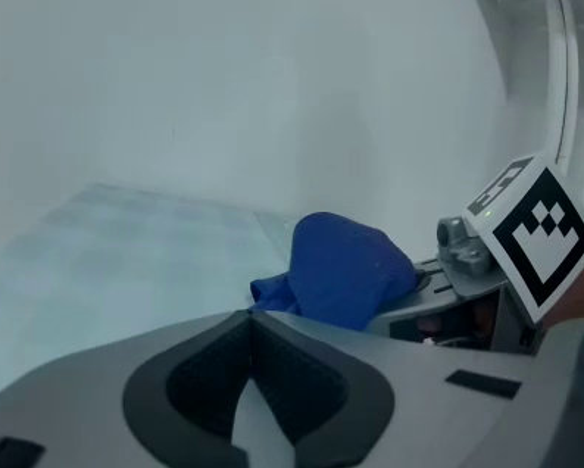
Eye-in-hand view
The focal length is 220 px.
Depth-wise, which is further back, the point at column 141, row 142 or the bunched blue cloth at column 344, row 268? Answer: point at column 141, row 142
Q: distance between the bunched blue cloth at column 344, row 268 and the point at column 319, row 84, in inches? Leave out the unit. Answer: 20.1
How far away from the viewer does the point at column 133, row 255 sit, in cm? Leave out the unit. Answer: 24.9
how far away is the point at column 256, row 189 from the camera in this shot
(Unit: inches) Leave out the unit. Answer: 21.3
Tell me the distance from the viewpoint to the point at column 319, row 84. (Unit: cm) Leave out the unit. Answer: 48.4
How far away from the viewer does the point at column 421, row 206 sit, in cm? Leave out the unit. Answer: 79.5
